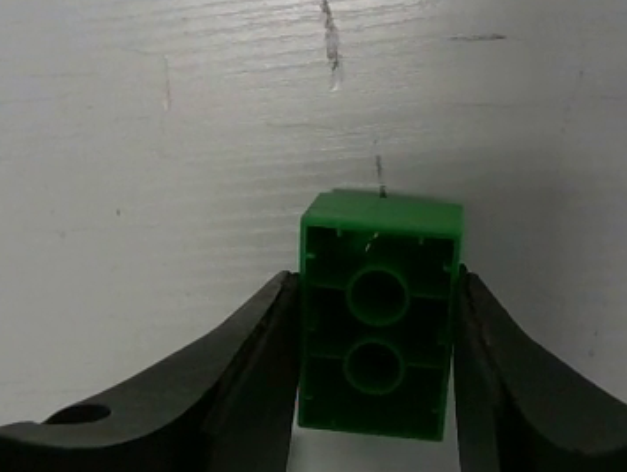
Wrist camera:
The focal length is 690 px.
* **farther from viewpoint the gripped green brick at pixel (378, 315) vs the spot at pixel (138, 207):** spot at pixel (138, 207)
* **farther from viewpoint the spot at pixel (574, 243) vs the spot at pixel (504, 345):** spot at pixel (574, 243)
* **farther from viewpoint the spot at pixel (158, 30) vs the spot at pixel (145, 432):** spot at pixel (158, 30)
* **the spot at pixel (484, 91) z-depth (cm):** 14.4
